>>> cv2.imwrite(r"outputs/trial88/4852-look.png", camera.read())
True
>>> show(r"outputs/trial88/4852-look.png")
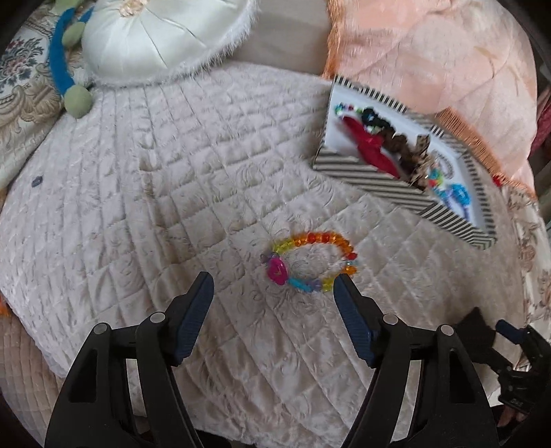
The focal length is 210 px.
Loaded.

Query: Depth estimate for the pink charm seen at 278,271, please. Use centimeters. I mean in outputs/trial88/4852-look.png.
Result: roughly 16 centimetres
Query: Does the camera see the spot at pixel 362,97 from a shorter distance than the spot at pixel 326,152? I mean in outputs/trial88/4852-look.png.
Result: no
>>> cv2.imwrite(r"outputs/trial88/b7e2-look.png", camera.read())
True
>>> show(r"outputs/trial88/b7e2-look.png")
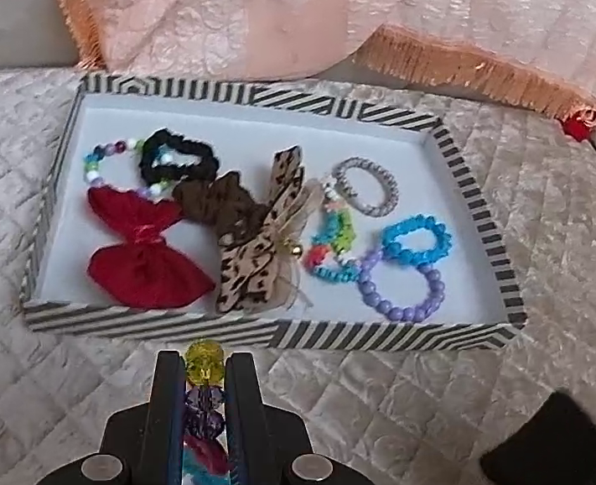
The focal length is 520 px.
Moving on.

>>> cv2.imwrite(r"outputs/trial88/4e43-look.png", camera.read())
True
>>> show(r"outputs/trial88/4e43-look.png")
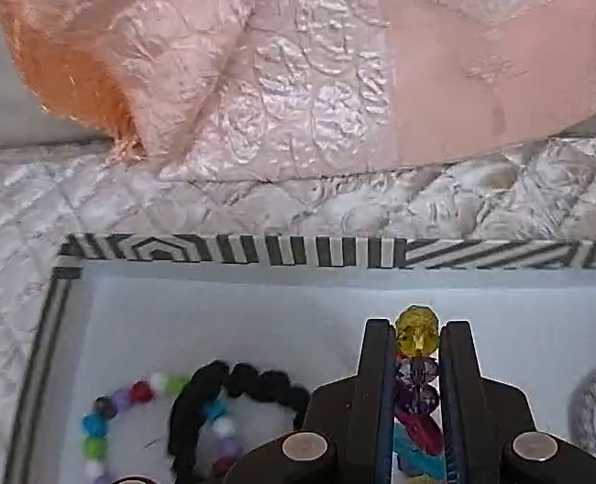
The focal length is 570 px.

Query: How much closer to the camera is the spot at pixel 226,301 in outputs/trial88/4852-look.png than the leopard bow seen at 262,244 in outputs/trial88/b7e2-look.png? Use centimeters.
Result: 18 centimetres
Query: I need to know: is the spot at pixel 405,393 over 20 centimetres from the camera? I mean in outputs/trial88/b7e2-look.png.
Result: yes
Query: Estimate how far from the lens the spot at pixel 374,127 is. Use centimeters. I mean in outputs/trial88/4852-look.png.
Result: roughly 27 centimetres
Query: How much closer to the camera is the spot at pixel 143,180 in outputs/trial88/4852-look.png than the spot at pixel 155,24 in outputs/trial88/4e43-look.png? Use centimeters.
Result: 6 centimetres
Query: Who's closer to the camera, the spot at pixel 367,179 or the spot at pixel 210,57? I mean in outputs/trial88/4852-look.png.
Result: the spot at pixel 367,179
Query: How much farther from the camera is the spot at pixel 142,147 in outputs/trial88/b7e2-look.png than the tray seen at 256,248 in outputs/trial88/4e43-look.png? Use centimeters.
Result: 16 centimetres
